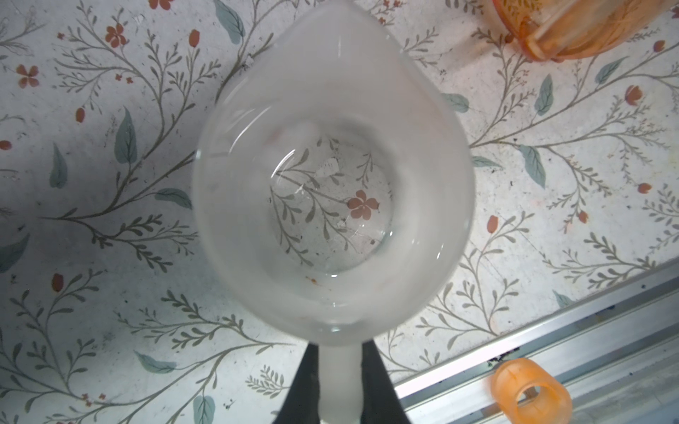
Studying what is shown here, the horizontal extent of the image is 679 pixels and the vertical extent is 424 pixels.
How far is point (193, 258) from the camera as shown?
15.5 centimetres

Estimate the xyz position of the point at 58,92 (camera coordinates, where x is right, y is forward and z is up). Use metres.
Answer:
(-0.172, 0.146, 0.069)

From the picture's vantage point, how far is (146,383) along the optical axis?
16.0cm

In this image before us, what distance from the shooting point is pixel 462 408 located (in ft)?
0.55

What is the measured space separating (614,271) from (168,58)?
1.049 ft

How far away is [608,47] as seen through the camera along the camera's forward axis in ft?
0.49

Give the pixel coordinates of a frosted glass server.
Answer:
(239, 220)

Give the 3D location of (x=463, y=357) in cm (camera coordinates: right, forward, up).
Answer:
(8.5, 16.5, -9.4)

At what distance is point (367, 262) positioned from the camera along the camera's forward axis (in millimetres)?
157

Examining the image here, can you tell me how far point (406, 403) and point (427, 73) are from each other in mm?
208

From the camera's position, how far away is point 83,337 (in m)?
0.16

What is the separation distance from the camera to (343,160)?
0.15 m

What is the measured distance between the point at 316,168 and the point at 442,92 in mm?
92

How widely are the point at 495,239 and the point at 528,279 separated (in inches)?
1.39

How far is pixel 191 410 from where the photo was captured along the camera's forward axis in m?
0.16
